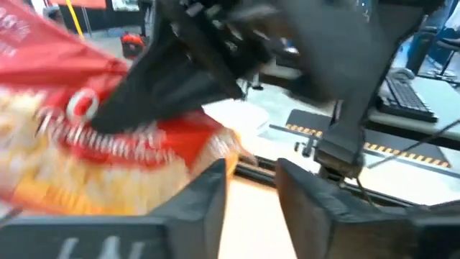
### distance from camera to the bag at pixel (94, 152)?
It's about 5 inches away.

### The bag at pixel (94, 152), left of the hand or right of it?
For the bag at pixel (94, 152), it's left.

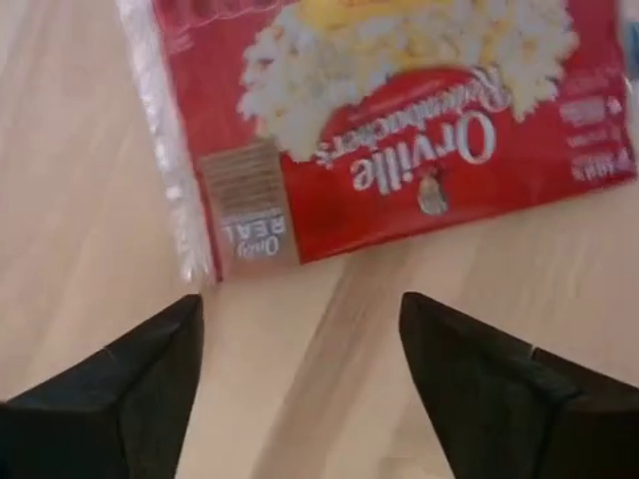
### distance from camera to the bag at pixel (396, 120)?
It's about 6 inches away.

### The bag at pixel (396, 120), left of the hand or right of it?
For the bag at pixel (396, 120), it's right.

